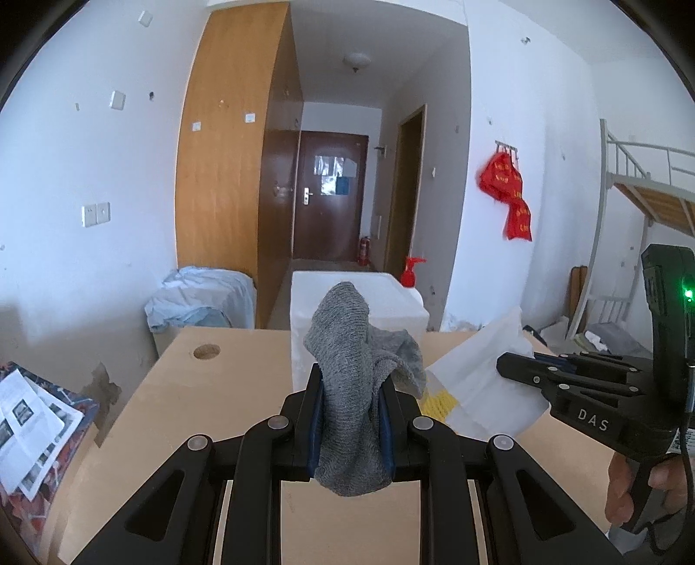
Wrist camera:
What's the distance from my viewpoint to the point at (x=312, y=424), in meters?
0.075 m
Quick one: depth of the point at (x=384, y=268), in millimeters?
3257 mm
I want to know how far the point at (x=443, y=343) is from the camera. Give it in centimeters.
58.1 cm
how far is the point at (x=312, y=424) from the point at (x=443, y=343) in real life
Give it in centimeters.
55.8 cm
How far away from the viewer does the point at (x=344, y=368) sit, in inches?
3.7 in
